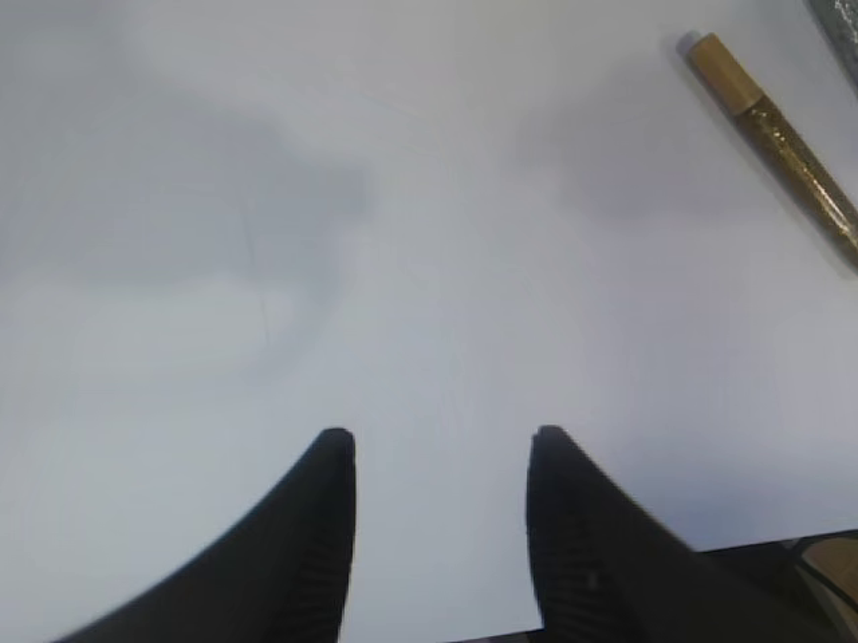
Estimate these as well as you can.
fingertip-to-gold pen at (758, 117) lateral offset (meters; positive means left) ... -0.120
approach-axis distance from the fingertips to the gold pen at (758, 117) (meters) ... 0.158
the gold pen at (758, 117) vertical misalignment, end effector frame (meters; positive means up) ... +0.047
